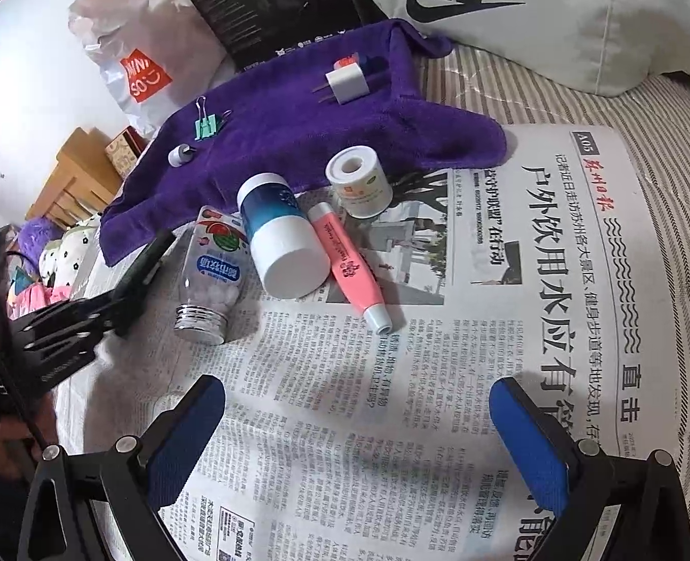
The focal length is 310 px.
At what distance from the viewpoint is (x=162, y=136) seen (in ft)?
1.113

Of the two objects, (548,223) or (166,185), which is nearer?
(548,223)

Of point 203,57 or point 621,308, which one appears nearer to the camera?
point 621,308

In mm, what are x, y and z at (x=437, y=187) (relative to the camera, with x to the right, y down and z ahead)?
(51, -53, 164)

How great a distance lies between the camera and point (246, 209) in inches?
6.60

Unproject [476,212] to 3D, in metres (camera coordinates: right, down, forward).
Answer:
(0.067, -0.035, 0.147)

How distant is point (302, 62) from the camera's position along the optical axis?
28.6 cm

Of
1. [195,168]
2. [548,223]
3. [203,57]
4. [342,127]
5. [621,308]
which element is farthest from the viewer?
[203,57]

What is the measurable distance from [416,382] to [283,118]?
0.256 m

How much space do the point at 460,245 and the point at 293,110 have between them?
0.215 meters

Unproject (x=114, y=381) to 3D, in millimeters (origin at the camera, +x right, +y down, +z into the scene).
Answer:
(-191, 81, 196)

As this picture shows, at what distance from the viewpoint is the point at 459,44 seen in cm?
24.0

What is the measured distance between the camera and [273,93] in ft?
1.000

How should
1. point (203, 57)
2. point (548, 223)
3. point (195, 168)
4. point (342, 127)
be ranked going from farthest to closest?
point (203, 57) > point (195, 168) > point (342, 127) > point (548, 223)

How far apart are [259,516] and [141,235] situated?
275 millimetres

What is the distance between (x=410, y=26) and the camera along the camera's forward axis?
0.222m

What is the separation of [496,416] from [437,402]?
1.04 inches

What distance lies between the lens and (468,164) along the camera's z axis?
0.515ft

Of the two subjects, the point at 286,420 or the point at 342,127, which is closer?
the point at 286,420

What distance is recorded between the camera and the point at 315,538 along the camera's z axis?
100 mm

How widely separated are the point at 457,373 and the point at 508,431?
1.42 inches

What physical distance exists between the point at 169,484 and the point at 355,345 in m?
0.099

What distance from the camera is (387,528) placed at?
94 mm
